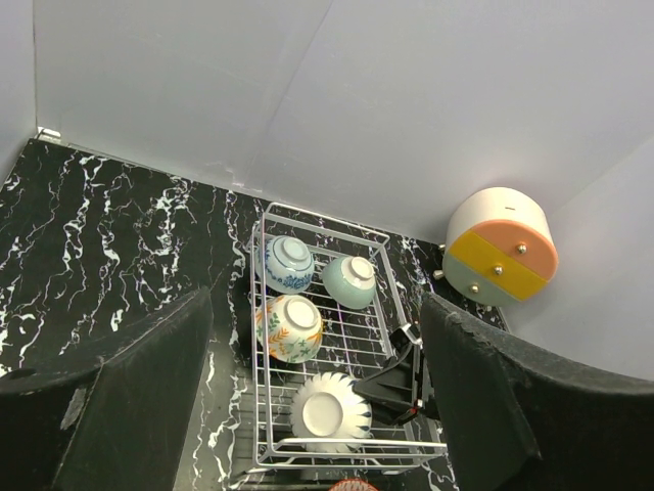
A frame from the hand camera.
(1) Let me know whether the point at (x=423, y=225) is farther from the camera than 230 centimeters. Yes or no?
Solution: No.
